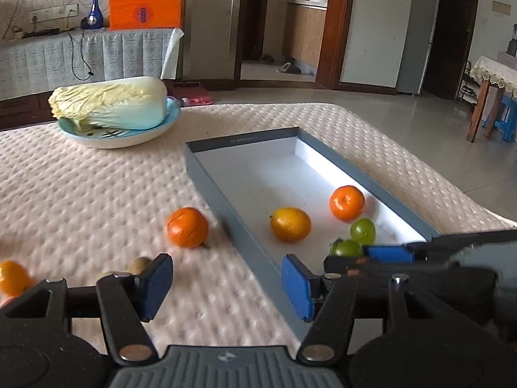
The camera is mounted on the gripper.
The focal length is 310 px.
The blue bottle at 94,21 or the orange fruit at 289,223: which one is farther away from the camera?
blue bottle
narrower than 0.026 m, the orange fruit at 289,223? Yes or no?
no
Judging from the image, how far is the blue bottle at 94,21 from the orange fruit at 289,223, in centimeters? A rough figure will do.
191
